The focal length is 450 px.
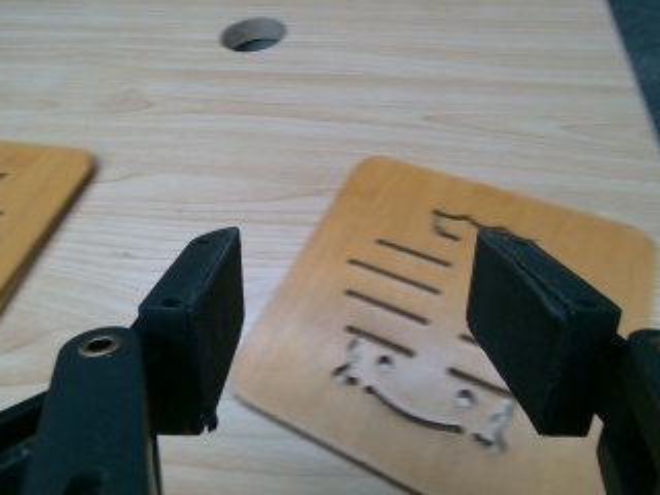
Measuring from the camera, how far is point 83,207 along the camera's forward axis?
23.6cm

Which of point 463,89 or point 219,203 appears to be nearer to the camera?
point 219,203

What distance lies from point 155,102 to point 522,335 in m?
0.28

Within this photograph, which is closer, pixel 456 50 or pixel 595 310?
pixel 595 310

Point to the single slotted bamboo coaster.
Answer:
(463, 310)

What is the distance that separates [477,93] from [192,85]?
183 mm

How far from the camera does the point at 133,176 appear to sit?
0.25 meters

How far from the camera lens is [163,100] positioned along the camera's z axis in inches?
11.41

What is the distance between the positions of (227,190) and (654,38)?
5.336 ft

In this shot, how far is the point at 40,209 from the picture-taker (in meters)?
0.23

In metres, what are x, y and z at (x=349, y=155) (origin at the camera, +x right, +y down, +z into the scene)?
(0.010, -0.050, 0.246)

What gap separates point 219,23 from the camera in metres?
0.34

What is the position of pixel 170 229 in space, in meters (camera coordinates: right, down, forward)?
(-0.080, -0.009, 0.223)

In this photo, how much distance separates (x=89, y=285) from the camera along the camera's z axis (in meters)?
0.21

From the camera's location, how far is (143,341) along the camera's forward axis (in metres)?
0.07

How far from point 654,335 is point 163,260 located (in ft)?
0.63

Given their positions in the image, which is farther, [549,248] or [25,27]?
[25,27]

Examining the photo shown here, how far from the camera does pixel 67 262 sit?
0.21 m
